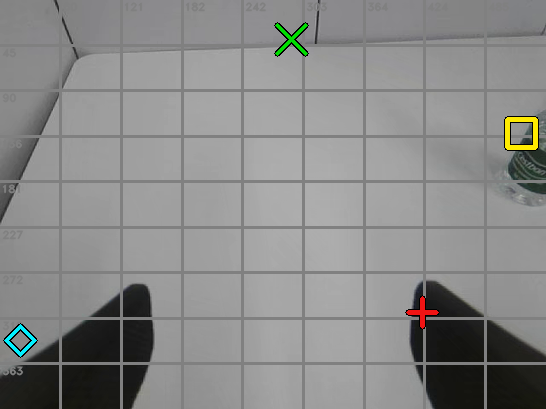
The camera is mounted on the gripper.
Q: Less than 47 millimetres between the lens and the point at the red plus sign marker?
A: No
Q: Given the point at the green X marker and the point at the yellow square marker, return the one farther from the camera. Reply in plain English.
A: In terms of distance to the camera, between the point at the green X marker and the point at the yellow square marker the larger belongs to the point at the green X marker.
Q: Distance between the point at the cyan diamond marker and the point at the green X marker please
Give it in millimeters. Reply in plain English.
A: A string stretched from the point at the cyan diamond marker to the point at the green X marker would measure 586 millimetres.
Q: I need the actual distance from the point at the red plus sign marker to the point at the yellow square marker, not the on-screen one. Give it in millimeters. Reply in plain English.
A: A string stretched from the point at the red plus sign marker to the point at the yellow square marker would measure 555 millimetres.
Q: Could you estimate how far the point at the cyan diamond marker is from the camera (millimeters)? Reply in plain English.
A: In this image, the depth of the point at the cyan diamond marker is roughly 383 millimetres.
